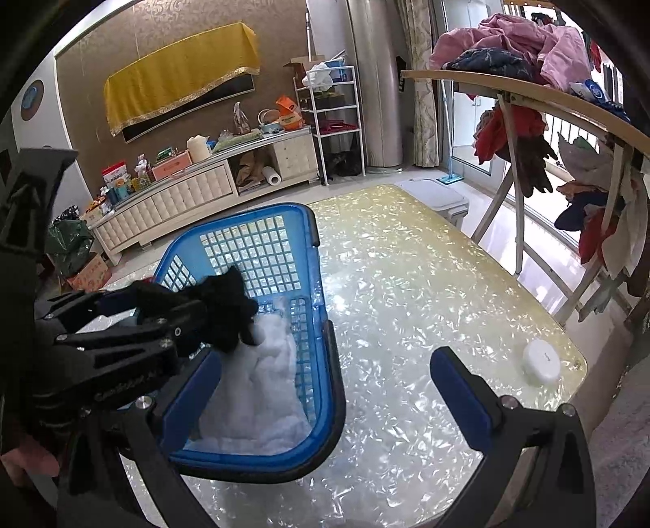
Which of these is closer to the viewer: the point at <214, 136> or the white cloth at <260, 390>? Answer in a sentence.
In the comparison between the point at <214, 136> and the white cloth at <260, 390>, the closer to the camera is the white cloth at <260, 390>.
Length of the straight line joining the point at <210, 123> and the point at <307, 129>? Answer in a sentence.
The point at <210, 123> and the point at <307, 129> are 0.731 metres apart.
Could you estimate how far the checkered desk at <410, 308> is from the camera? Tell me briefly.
No checkered desk in view, so I can't say.
